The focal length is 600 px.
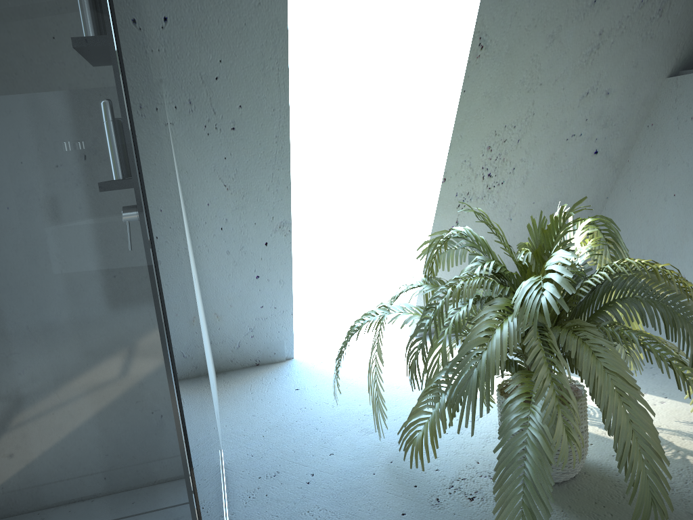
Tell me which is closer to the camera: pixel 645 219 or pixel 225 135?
pixel 225 135

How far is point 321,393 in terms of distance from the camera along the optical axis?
2.76m

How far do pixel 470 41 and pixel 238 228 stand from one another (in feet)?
3.79

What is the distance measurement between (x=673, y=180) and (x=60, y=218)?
2535 millimetres

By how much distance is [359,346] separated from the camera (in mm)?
3348

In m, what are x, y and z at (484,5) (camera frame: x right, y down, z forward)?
(0.47, -0.87, 2.06)

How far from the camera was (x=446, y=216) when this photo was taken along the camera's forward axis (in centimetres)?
277

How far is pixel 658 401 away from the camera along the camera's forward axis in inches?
91.3

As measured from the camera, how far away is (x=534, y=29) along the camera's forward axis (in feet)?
7.14

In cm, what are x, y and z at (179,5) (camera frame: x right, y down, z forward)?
(-50, -76, 180)

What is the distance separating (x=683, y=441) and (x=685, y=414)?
0.21m

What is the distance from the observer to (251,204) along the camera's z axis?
2417 millimetres

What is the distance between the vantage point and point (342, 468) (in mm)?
2093

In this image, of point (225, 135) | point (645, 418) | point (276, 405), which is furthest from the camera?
point (276, 405)

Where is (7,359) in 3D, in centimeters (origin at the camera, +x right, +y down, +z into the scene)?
(-40, 12, 71)

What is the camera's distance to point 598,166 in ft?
9.17

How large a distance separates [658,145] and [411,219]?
115 centimetres

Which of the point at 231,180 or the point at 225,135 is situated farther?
the point at 231,180

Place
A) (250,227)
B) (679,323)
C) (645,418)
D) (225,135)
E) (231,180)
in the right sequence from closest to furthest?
(645,418)
(679,323)
(225,135)
(231,180)
(250,227)

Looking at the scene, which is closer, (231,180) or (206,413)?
(206,413)

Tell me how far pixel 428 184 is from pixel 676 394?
1335 mm

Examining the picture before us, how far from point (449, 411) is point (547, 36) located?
1.46m

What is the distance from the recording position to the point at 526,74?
7.58 feet
